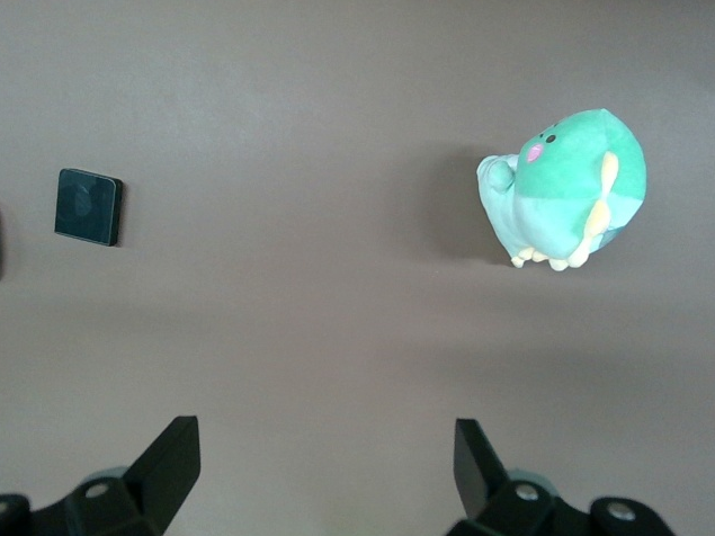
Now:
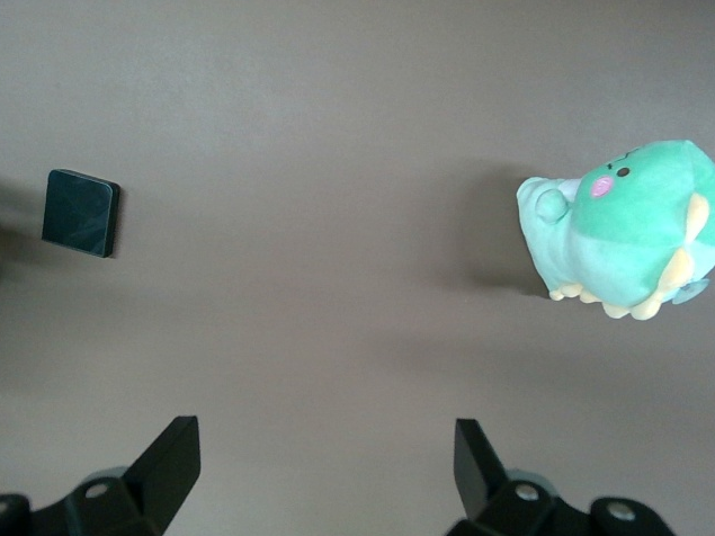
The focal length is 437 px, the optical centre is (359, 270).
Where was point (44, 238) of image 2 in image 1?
[56, 230]
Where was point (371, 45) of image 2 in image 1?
[339, 45]
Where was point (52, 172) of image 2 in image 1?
[62, 171]
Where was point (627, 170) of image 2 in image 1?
[554, 137]
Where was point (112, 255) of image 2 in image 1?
[117, 244]
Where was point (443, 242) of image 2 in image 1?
[413, 219]
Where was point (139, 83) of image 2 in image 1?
[136, 89]
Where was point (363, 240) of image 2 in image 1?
[341, 220]
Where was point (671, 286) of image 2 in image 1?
[594, 233]
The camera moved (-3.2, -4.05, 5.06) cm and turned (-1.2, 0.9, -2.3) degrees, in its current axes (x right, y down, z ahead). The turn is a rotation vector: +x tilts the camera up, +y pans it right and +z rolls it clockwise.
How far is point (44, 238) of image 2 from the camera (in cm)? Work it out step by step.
Same point in image 1: (56, 230)
Lens distortion: small
Corrected for the turn = (56, 230) rotated by (1.2, -0.9, 2.3) degrees = (47, 208)
Parallax in y = 208 - 238 = -30 px
Pixels from centre = 208 - 270 = -62 px
Depth = (focal length * move down - pixels from centre * move ahead) / parallax = (437 * (-4.05) - (-62) * 5.06) / (-30) = (-1769.85 - (-313.72)) / (-30) = -1456.13 / (-30) = 48.5 cm
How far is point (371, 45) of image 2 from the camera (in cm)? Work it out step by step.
Same point in image 1: (339, 45)
Lens distortion: small
Corrected for the turn = (339, 45) rotated by (1.2, -0.9, 2.3) degrees = (341, 32)
Parallax in x = 341 - 371 = -30 px
Pixels from centre = 341 - 359 = -18 px
Depth = (focal length * move right - pixels from centre * move ahead) / parallax = (437 * (-3.2) - (-18) * 5.06) / (-30) = (-1398.4 - (-91.08)) / (-30) = -1307.32 / (-30) = 43.6 cm
